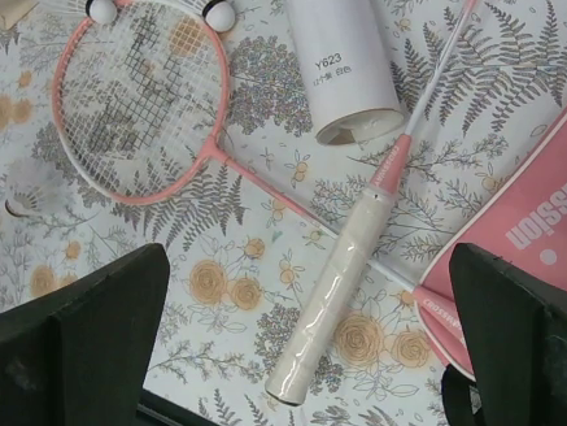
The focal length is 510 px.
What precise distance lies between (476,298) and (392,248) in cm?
26.2

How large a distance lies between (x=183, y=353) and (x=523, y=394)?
40.4cm

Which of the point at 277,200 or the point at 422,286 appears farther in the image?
the point at 277,200

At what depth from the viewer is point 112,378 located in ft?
0.37

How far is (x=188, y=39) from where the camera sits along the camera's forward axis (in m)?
0.48

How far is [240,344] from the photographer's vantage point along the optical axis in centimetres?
44.2

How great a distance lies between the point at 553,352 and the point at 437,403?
1.001 ft

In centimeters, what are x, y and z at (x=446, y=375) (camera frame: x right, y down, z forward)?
(11.2, 11.1, 34.5)

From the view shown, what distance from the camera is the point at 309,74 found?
0.36 metres

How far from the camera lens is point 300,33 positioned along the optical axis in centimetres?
37.1

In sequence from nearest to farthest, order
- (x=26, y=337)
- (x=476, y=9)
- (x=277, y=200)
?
(x=26, y=337)
(x=476, y=9)
(x=277, y=200)

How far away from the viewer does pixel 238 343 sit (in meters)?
0.44

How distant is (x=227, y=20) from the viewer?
0.46 metres

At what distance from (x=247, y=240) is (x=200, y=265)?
0.176ft

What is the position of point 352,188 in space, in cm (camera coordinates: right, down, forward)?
(5.5, -1.9, 40.5)

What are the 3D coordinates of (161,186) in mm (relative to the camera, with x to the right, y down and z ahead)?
(-117, -26, 495)

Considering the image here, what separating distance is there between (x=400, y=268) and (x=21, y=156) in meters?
0.46

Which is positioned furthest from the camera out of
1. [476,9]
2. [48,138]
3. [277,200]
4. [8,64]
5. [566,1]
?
[8,64]

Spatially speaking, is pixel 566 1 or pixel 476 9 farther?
pixel 476 9

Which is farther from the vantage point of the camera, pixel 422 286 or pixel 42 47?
pixel 42 47

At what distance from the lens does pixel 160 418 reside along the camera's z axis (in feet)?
1.56

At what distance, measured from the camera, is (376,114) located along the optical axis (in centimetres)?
37.4

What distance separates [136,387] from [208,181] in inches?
13.77
